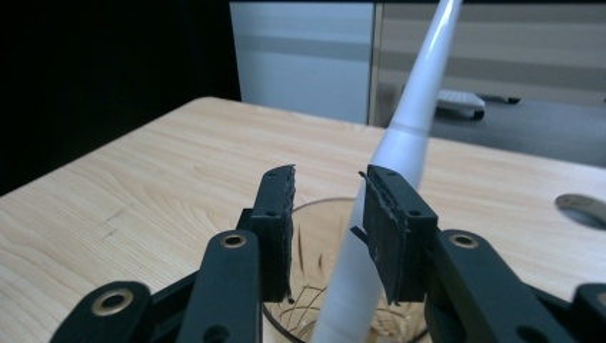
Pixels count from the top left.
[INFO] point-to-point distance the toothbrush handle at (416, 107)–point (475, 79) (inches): 50.8
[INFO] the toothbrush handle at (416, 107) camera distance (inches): 4.8
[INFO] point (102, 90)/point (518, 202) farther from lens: point (102, 90)
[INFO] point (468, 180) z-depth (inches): 12.7
